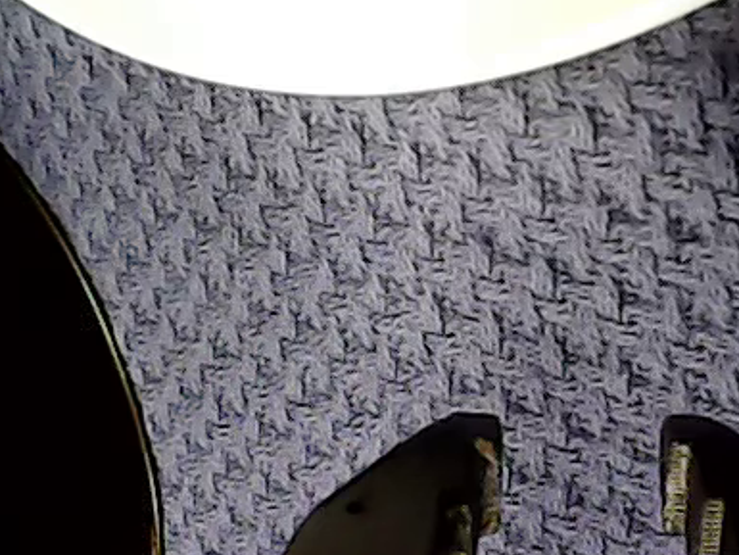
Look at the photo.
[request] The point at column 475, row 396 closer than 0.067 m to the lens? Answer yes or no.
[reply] No
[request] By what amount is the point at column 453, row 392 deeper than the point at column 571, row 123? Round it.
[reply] 0.03 m
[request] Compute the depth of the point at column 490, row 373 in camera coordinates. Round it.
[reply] 0.15 m
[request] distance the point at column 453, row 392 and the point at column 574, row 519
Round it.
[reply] 0.03 m
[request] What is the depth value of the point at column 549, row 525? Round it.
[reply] 0.16 m
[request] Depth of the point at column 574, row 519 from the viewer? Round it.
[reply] 0.15 m
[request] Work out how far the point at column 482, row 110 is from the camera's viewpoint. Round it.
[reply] 0.14 m
